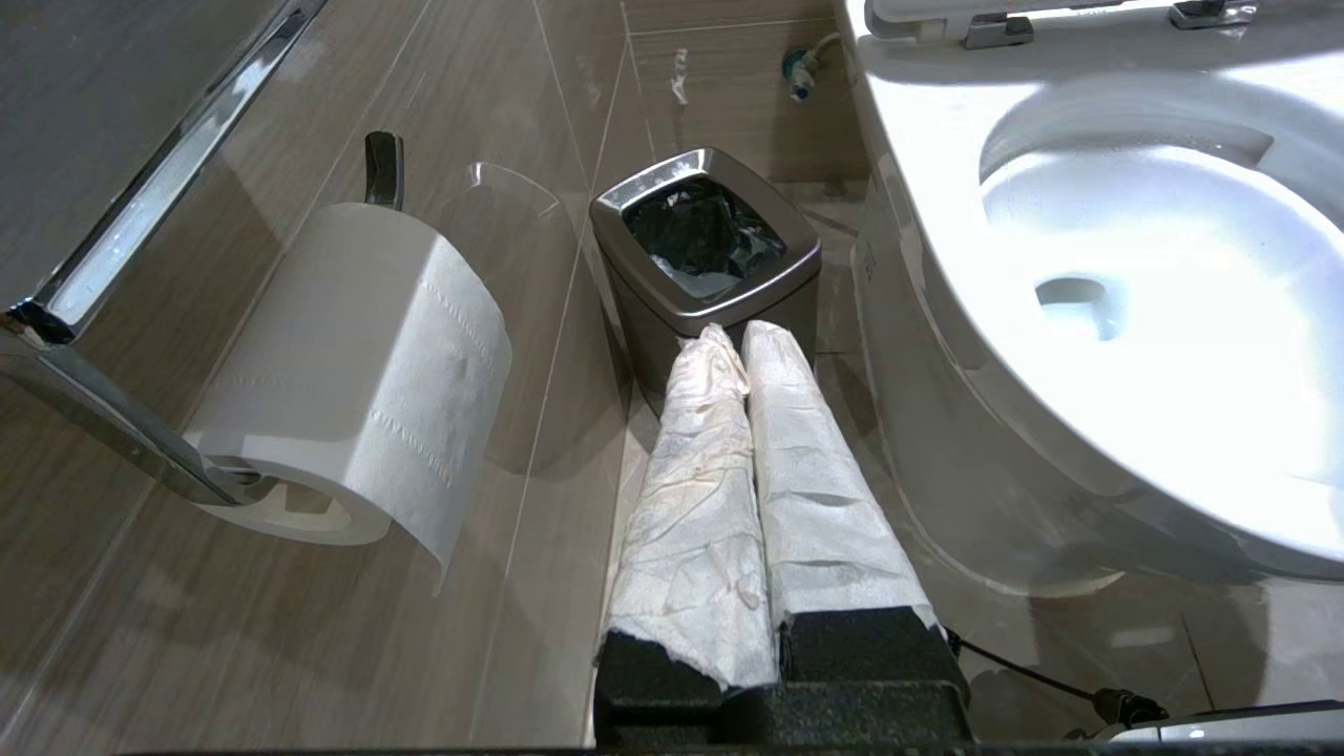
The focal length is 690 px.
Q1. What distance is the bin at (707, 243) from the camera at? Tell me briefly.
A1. Estimated at 78.8 centimeters.

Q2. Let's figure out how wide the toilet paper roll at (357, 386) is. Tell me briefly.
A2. Somewhere near 9.9 centimeters.

